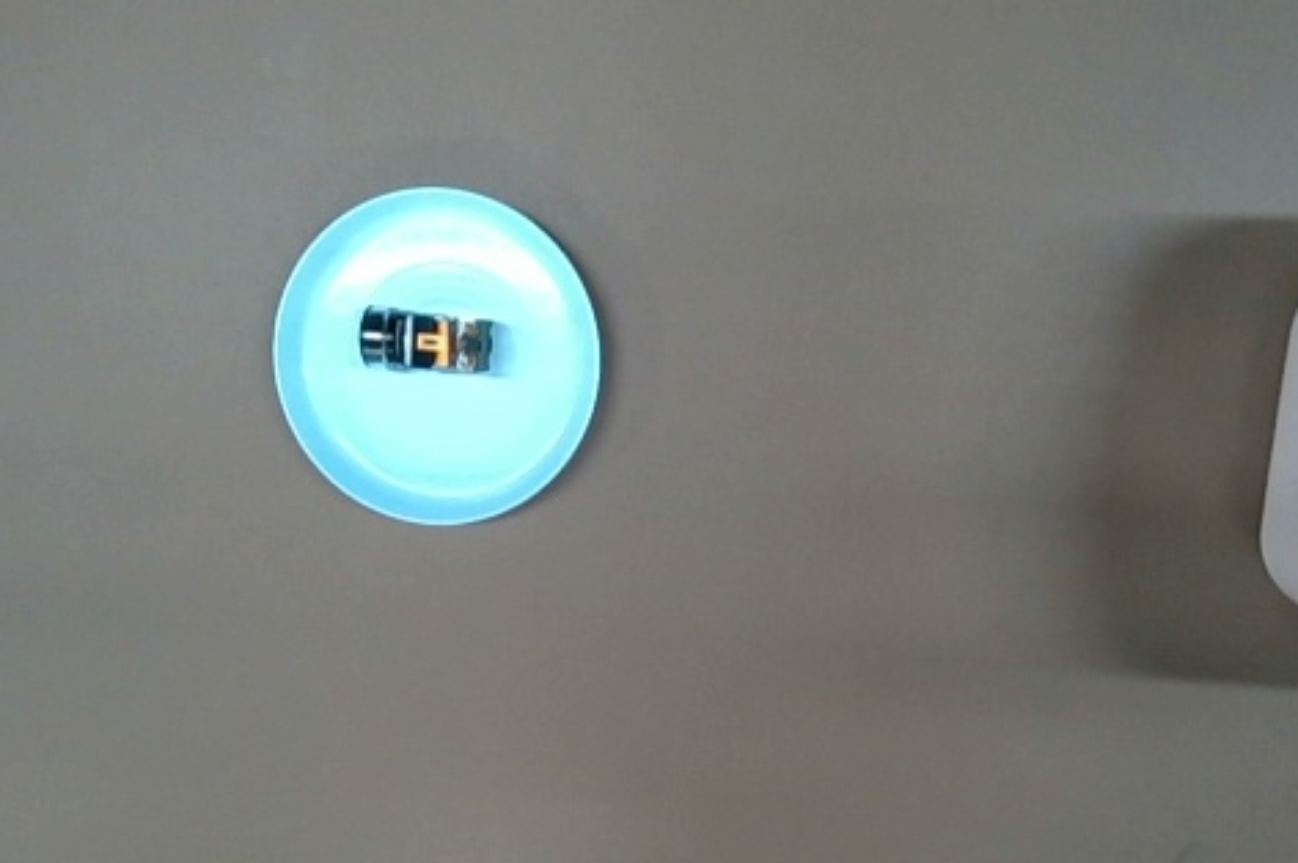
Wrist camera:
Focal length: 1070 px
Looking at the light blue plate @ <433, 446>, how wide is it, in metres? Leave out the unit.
0.182
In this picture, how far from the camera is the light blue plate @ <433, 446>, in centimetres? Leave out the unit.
61.3
